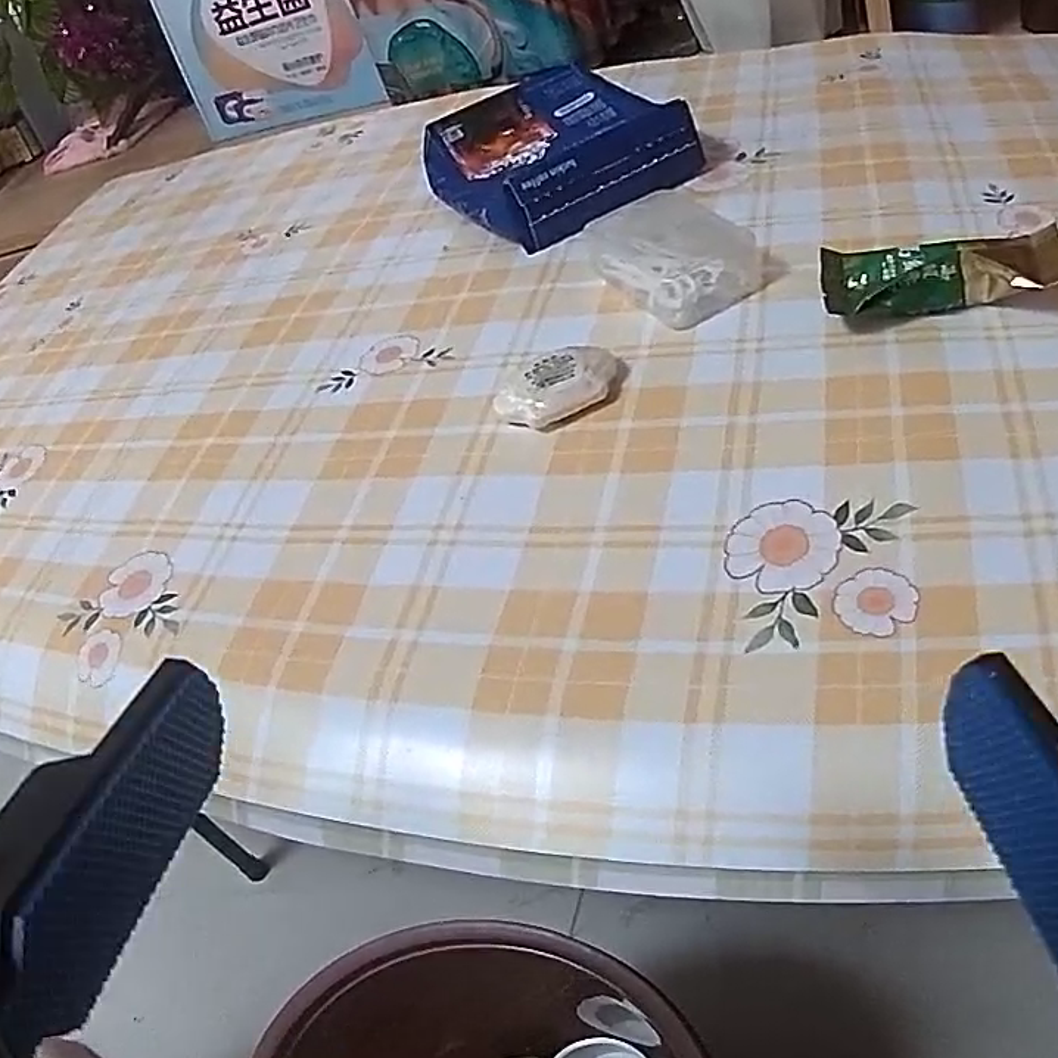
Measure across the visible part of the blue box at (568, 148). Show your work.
Real size ~ 14.6 cm
Endpoints: (446, 204), (677, 100)
Apparent size = sqrt((677 - 446)**2 + (204 - 100)**2) = 253 px
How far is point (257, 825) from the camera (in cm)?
28.8
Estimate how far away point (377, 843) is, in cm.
27.0
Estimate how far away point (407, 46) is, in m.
0.739
